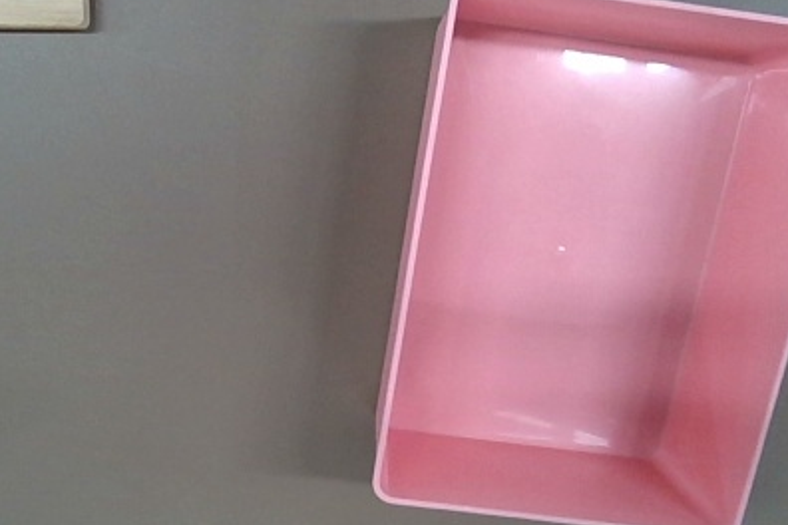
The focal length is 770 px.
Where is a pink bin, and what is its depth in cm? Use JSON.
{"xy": [603, 257], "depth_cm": 55.7}
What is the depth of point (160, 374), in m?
0.581
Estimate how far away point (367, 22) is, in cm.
52.3
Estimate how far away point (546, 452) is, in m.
0.583
